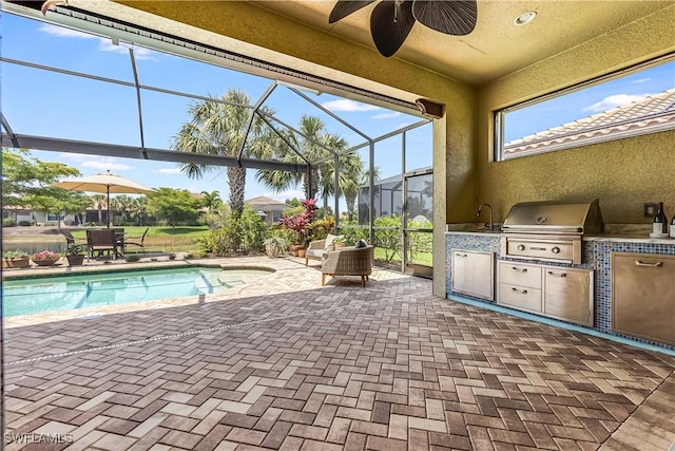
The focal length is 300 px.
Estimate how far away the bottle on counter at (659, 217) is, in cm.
285.4
